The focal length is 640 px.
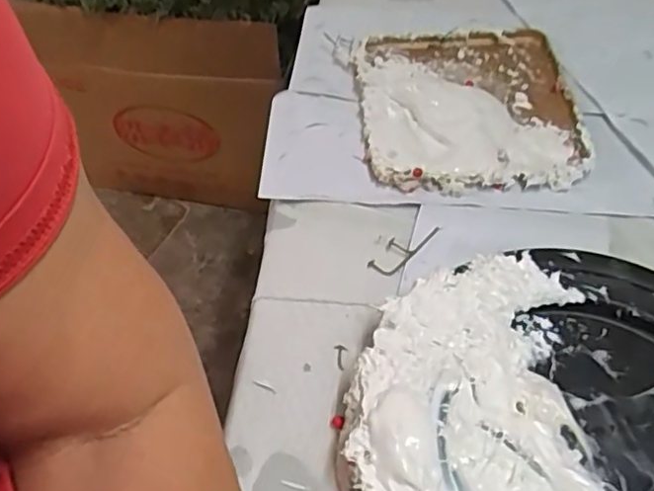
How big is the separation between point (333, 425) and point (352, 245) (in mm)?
148

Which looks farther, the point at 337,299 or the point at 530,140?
the point at 530,140

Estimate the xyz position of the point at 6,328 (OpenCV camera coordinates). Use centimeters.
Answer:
(-9.5, 2.4, 18.5)

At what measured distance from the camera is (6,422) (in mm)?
205

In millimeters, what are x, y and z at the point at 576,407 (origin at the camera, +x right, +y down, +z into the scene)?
(157, 102, 410)

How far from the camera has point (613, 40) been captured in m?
0.658

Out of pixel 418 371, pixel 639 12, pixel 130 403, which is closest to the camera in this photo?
pixel 130 403

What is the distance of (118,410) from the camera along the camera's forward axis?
222 millimetres

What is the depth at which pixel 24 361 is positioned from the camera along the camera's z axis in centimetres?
19.2

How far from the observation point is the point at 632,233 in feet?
1.715

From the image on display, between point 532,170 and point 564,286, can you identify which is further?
point 532,170

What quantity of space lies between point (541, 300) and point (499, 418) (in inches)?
3.59

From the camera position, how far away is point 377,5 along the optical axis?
27.31 inches

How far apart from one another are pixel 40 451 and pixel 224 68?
3.121ft

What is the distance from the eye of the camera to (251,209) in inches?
54.03

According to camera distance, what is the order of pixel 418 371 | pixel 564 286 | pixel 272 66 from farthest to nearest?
pixel 272 66
pixel 564 286
pixel 418 371

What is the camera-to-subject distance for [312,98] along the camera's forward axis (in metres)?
0.603

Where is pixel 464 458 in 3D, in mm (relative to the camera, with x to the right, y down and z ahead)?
(82, 127, 386)

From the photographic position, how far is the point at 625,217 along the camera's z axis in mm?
530

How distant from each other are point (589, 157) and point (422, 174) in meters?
0.147

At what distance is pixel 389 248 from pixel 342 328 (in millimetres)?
78

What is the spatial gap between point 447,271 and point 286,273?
12.4 cm
